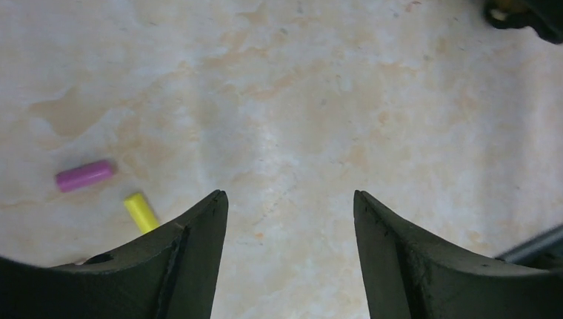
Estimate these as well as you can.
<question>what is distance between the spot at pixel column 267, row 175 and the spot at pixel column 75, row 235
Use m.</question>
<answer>approximately 0.141 m</answer>
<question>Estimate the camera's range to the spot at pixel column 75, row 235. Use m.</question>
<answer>approximately 0.212 m</answer>
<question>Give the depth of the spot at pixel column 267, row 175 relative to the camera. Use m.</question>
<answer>approximately 0.268 m</answer>
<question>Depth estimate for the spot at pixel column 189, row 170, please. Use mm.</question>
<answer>approximately 240 mm</answer>
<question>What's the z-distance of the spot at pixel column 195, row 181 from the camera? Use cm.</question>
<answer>approximately 24.2 cm</answer>
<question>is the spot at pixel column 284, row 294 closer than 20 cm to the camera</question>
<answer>no</answer>
